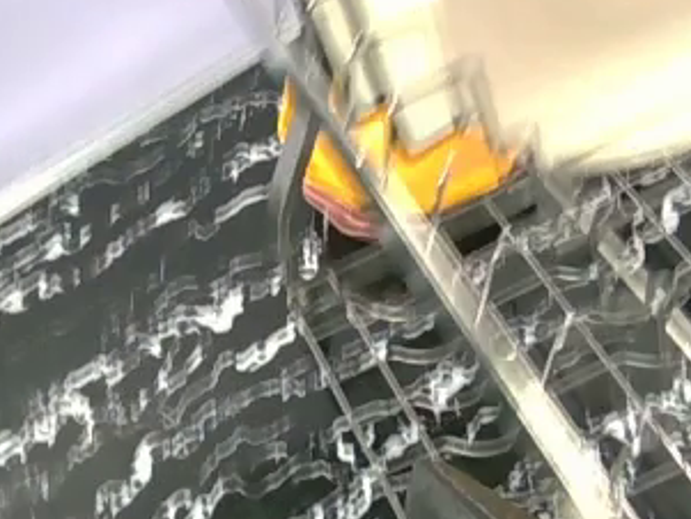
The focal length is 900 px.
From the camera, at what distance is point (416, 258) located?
26.3 centimetres

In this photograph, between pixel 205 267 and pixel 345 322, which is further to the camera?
pixel 205 267

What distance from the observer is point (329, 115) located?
0.31 m

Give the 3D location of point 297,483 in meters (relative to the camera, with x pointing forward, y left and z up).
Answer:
(0.624, 0.034, -0.157)

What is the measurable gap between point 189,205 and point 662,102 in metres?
0.54

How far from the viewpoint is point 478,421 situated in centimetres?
62.9

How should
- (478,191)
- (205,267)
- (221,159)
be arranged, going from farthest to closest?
(221,159) > (205,267) > (478,191)

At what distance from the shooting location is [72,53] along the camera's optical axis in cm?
87.0

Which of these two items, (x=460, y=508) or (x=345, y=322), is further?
(x=345, y=322)

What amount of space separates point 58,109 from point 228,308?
32.7 centimetres

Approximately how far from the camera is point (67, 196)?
2.740 feet

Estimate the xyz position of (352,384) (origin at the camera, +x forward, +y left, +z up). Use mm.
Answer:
(663, -4, -92)

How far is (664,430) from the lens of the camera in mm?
605

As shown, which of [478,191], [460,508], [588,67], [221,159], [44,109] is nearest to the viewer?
[460,508]

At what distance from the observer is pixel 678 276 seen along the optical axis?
2.192ft

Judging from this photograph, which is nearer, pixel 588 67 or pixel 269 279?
pixel 588 67

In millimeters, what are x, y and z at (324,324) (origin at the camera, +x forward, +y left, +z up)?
(698, 17, -51)

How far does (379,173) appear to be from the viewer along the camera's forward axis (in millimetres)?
284

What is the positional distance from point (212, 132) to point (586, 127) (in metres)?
0.58

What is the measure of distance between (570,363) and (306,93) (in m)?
0.39

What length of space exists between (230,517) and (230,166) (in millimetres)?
333

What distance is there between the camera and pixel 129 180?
0.83 meters

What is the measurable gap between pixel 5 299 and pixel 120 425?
0.615ft
